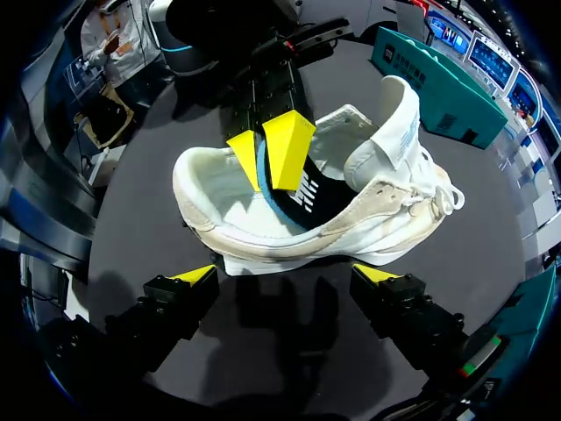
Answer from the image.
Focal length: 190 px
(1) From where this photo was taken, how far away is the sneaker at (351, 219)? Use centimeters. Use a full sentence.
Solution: The distance from the camera to the sneaker at (351, 219) is 9.8 cm.
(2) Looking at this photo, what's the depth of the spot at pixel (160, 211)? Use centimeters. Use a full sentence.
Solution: The spot at pixel (160, 211) is at a depth of 20.3 cm.
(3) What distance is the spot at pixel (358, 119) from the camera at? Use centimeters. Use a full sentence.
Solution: The spot at pixel (358, 119) is at a depth of 11.2 cm.
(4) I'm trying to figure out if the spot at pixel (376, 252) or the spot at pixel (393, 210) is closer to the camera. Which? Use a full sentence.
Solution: Between the spot at pixel (376, 252) and the spot at pixel (393, 210), the lens is nearest to the spot at pixel (393, 210).
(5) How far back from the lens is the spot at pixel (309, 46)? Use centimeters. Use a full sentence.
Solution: The camera sees the spot at pixel (309, 46) at a depth of 9.2 cm.
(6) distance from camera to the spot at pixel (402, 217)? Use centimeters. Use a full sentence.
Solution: The scene depth at the spot at pixel (402, 217) is 12.8 cm.
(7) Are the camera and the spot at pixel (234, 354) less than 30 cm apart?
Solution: yes
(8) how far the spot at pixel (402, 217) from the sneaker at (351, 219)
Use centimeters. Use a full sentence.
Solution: The real-world distance between the spot at pixel (402, 217) and the sneaker at (351, 219) is approximately 6.6 cm.
